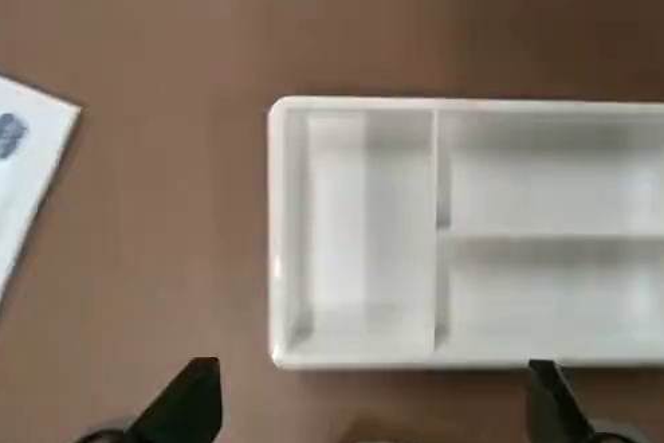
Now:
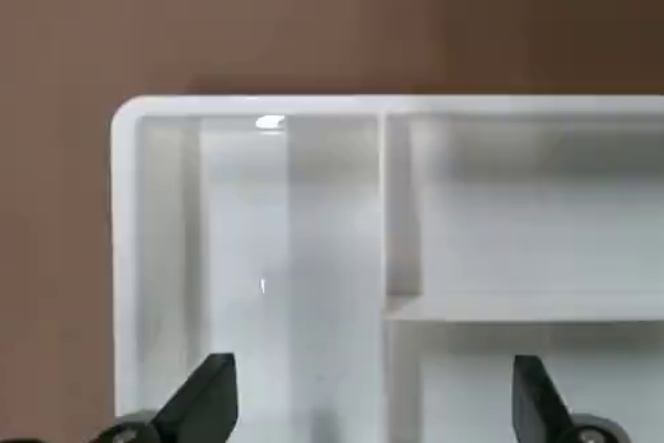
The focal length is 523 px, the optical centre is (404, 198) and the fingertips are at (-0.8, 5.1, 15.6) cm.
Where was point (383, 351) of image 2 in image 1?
[436, 259]
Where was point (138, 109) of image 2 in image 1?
[284, 104]
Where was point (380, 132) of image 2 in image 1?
[434, 121]
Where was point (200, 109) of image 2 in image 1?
[323, 105]
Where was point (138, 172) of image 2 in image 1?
[283, 144]
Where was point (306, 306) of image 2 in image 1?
[380, 232]
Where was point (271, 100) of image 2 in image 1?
[369, 100]
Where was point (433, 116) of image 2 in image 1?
[468, 112]
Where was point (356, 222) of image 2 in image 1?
[413, 177]
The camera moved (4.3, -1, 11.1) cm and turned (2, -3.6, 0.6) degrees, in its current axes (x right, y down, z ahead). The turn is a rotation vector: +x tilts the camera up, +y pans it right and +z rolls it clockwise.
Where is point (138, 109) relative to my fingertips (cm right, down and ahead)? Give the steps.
Match in image 1: (284, 104)
Lens distortion: small
Corrected for the turn = (284, 104) rotated by (-2, 3.6, -0.6) degrees = (318, 125)
Disparity in x = 318 - 138 = 180 px
Pixels from centre = 318 - 404 = -86 px
Depth = (focal length · move right - pixels from centre · move ahead) / disparity = (523 · 4.3 - (-86) · 11.1) / 180 = (2248.9 - (-954.6)) / 180 = 3203.5 / 180 = 17.8 cm
Right of the camera = (x - centre x) · depth / focal length = (138 - 404) · 17.8 / 523 = -9.1 cm
Down from the camera = (y - centre y) · depth / focal length = (109 - 198) · 17.8 / 523 = -3.0 cm
Offset = (right, down, depth) - fingertips = (-9.1, -3.0, 17.8) - (-0.8, 5.1, 15.6) = (-8.3, -8.1, 2.2) cm
Between the fingers? no
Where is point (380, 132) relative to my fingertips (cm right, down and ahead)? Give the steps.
Match in image 1: (434, 121)
Lens distortion: small
Corrected for the turn = (434, 121) rotated by (-2, 3.6, -0.6) degrees = (466, 139)
Disparity in x = 466 - 380 = 86 px
Pixels from centre = 466 - 404 = 62 px
Depth = (focal length · move right - pixels from centre · move ahead) / disparity = (523 · 4.3 - 62 · 11.1) / 86 = (2248.9 - 688.2) / 86 = 1560.7 / 86 = 18.1 cm
Right of the camera = (x - centre x) · depth / focal length = (380 - 404) · 18.1 / 523 = -0.8 cm
Down from the camera = (y - centre y) · depth / focal length = (132 - 198) · 18.1 / 523 = -2.3 cm
Offset = (right, down, depth) - fingertips = (-0.8, -2.3, 18.1) - (-0.8, 5.1, 15.6) = (0.0, -7.4, 2.5) cm
Between the fingers? no
